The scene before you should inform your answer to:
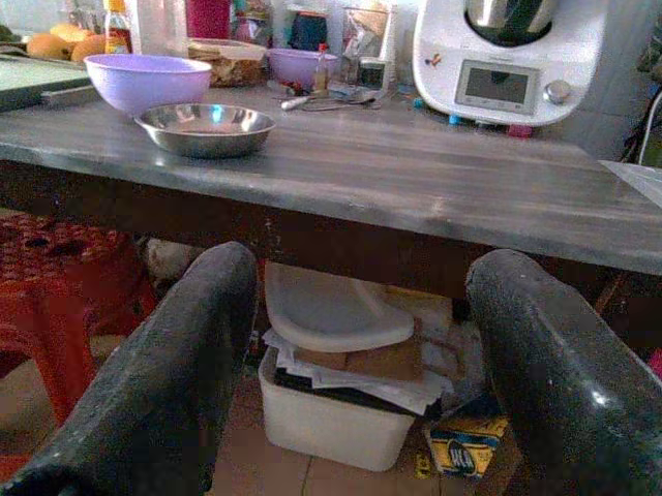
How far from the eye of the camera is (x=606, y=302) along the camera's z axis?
1.231ft

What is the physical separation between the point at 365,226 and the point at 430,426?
0.61m

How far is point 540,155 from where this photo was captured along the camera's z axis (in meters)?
0.59

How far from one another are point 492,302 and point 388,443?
842 millimetres

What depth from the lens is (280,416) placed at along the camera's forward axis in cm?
86.5

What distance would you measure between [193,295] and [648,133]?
3.253 feet

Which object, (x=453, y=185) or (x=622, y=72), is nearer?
(x=453, y=185)

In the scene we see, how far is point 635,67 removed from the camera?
0.82m

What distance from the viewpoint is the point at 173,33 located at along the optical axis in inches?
25.52

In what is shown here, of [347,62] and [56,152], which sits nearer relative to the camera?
[56,152]

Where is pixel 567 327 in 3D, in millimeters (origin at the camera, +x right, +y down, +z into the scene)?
(38, 14, 66)

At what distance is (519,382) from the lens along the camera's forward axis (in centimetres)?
7.5

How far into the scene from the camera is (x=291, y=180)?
39.3cm

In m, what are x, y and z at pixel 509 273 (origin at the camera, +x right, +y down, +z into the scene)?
(0.036, 0.006, 0.084)

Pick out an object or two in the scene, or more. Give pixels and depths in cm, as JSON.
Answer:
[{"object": "white kitchen appliance", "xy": [507, 57], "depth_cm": 69.4}]

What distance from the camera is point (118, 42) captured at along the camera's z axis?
706mm

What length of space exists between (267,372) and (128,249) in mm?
353

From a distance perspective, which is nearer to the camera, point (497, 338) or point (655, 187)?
point (497, 338)
